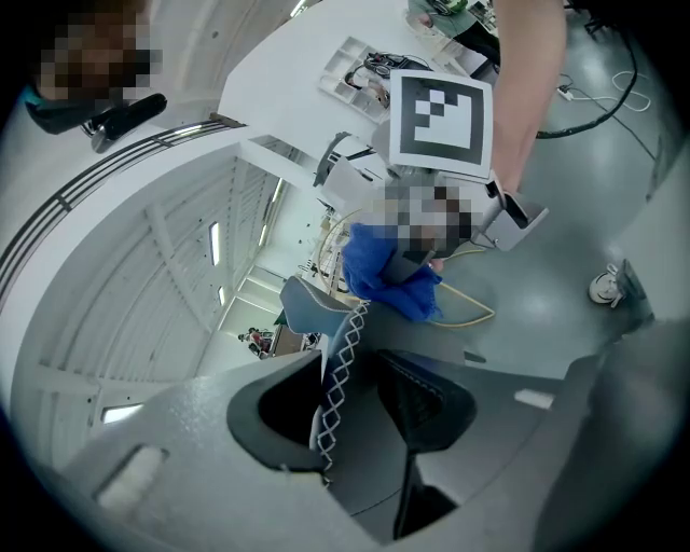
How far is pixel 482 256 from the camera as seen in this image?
741mm

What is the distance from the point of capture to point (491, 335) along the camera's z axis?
54.9cm

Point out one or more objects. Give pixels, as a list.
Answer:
- cloth (369, 257)

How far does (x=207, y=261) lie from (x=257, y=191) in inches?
89.78

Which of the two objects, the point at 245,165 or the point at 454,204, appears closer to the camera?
the point at 454,204

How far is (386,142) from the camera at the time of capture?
0.86 metres

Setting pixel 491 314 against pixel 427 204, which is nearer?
pixel 427 204

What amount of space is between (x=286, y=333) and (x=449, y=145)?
12.871 ft

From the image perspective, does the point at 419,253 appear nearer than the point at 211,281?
Yes

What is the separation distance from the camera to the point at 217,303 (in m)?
4.27

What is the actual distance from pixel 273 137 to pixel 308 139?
0.94m

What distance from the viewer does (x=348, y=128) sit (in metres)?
2.17

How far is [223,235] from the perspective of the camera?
3.33 m

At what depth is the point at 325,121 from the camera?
84.41 inches

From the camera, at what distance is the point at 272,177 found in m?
4.38

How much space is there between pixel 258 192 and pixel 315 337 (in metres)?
4.15

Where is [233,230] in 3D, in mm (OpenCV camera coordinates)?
(-2851, -1020, 3528)

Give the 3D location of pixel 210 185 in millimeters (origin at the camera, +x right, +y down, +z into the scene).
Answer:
(-2180, -1358, 1967)
